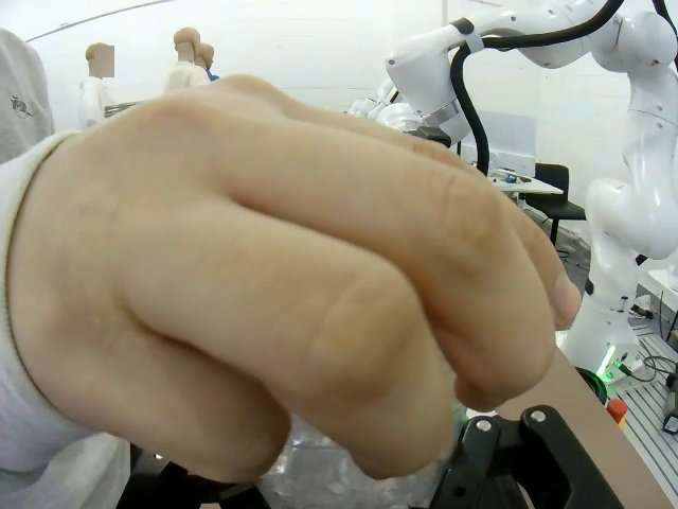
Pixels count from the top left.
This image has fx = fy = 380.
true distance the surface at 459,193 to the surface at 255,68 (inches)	154.0
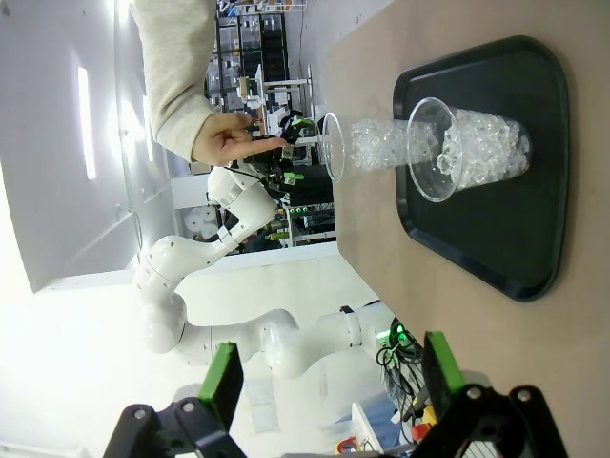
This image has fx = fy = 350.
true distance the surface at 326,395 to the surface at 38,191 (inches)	105.8
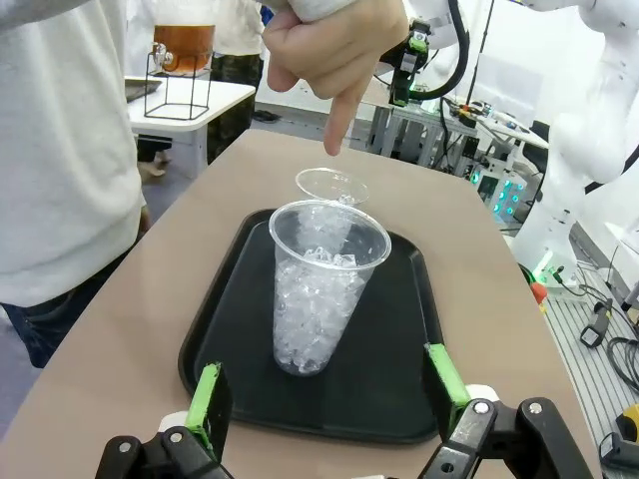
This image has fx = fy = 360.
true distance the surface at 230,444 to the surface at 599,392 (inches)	25.9
